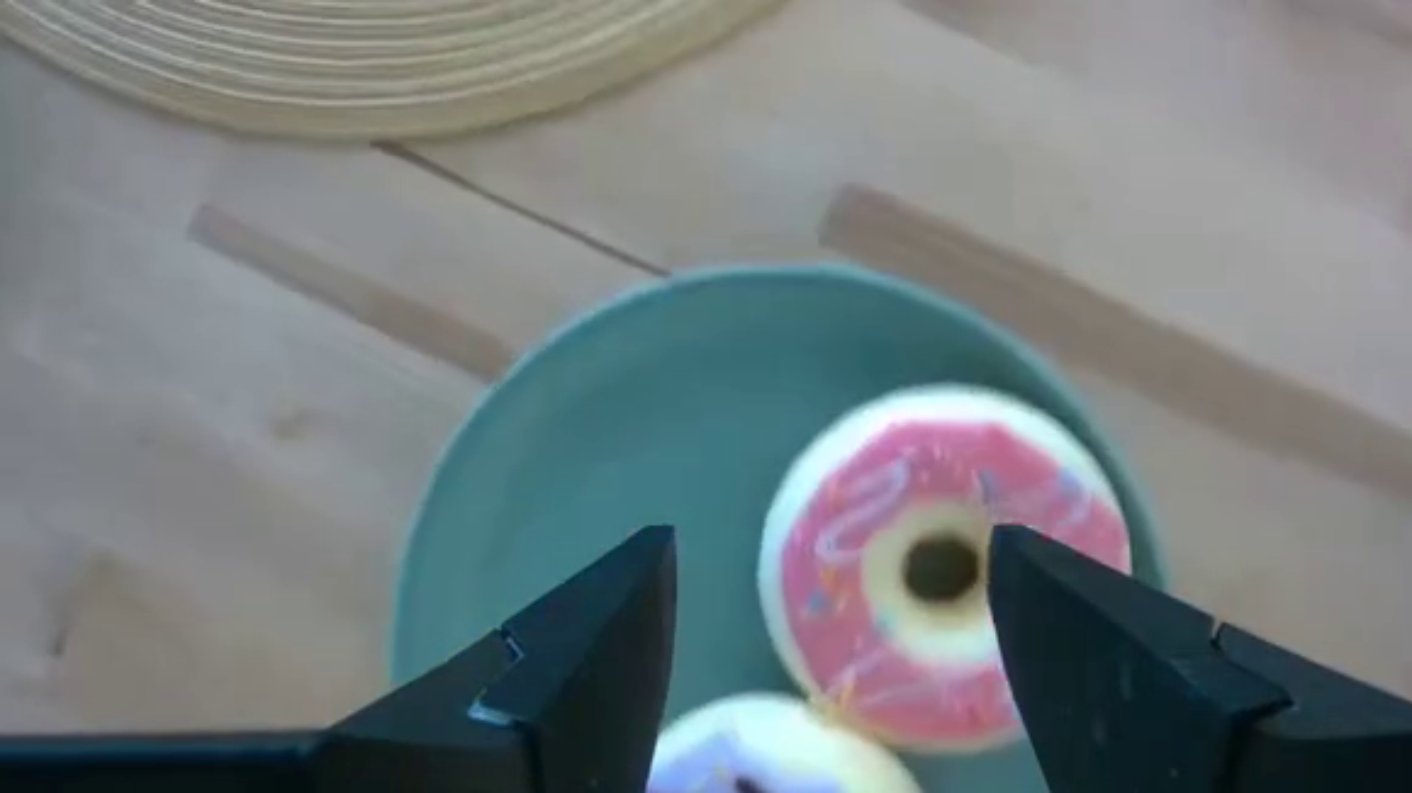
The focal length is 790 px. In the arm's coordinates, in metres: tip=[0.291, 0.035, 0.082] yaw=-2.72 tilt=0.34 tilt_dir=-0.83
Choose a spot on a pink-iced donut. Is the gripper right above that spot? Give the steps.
Pink-iced donut: pixel (943, 577)
Where the gripper would land: (856, 514)
Error right in the image ≈ 0.020 m
Error up in the image ≈ -0.018 m
Image right, in the arm's axes = (cos(yaw), sin(yaw)) = (cos(-2.72), sin(-2.72)) = (-0.912, -0.409)
Image up, in the arm's axes = (-sin(yaw), cos(yaw)) = (0.409, -0.912)
Move = error right × image right + error up × image up = 0.020 × (-0.912, -0.409) + (-0.018) × (0.409, -0.912) = (-0.026, 0.008) m
Target = tip + move = (0.291, 0.035) + (-0.026, 0.008) = (0.265, 0.043) m
Distance to move = √((-0.026)² + 0.008²) = 0.027 m
Lined up (within 0.02 m)? 0.027 ≥ 0.02, so no
